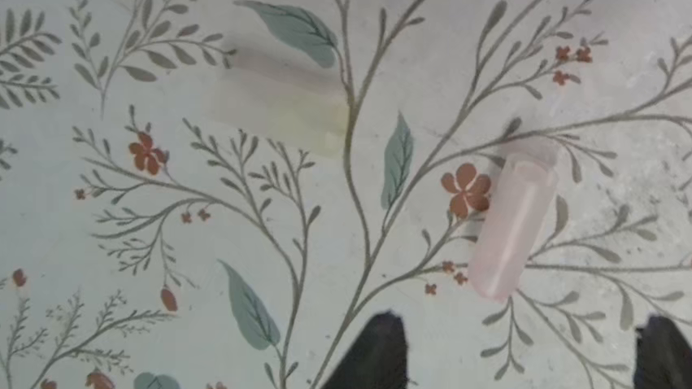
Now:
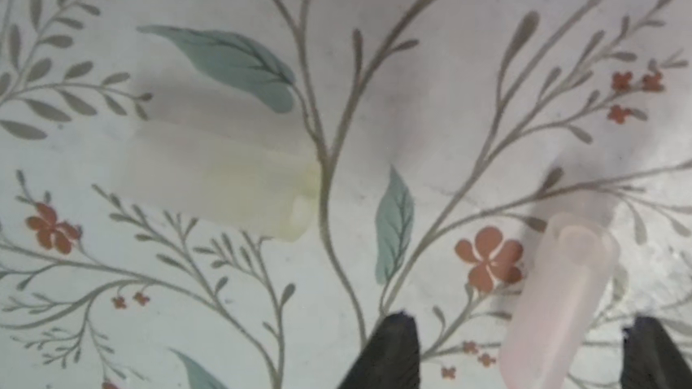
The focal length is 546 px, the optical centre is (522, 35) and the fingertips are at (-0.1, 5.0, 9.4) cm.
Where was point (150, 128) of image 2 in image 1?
[231, 75]
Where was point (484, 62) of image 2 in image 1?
[468, 35]
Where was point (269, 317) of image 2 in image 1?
[298, 235]
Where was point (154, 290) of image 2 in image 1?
[214, 208]
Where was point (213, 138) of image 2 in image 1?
[275, 84]
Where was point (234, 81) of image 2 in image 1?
[295, 43]
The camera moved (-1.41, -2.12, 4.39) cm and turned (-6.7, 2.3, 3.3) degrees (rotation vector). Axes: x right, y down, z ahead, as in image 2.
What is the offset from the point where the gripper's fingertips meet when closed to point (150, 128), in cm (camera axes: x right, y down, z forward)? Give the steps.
In image 1: (231, 75)
Lens distortion: small
Without the rotation = (231, 75) rotated by (6.7, -2.3, -3.3) degrees = (204, 29)
Shift in y = 29 - 128 = -99 px
Pixels from centre = 29 - 35 = -6 px
Depth = (focal length × move down - pixels from centre × move ahead) / shift = (546 × (-2.12) - (-6) × 4.39) / (-99) = (-1157.52 - (-26.34)) / (-99) = -1131.18 / (-99) = 11.4 cm
Right of the camera = (x - centre x) × depth / focal length = (150 - 522) × 11.4 / 546 = -7.8 cm
Down from the camera = (y - centre y) × depth / focal length = (128 - 35) × 11.4 / 546 = 1.9 cm
From the fingertips = (right, down, depth) - fingertips = (-7.8, 1.9, 11.4) - (-0.1, 5.0, 9.4) = (-7.7, -3.1, 2.0) cm
Between the fingers? no
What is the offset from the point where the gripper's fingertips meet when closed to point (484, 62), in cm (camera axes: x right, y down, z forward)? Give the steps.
In image 1: (468, 35)
Lens distortion: small
Without the rotation = (468, 35) rotated by (6.7, -2.3, -3.3) degrees = (444, -25)
Shift in y = -25 - 62 = -87 px
Pixels from centre = -25 - 35 = -60 px
Depth = (focal length × move down - pixels from centre × move ahead) / shift = (546 × (-2.12) - (-60) × 4.39) / (-87) = (-1157.52 - (-263.4)) / (-87) = -894.12 / (-87) = 10.3 cm
Right of the camera = (x - centre x) × depth / focal length = (484 - 522) × 10.3 / 546 = -0.7 cm
Down from the camera = (y - centre y) × depth / focal length = (62 - 35) × 10.3 / 546 = 0.5 cm
From the fingertips = (right, down, depth) - fingertips = (-0.7, 0.5, 10.3) - (-0.1, 5.0, 9.4) = (-0.6, -4.5, 0.9) cm
Between the fingers? no
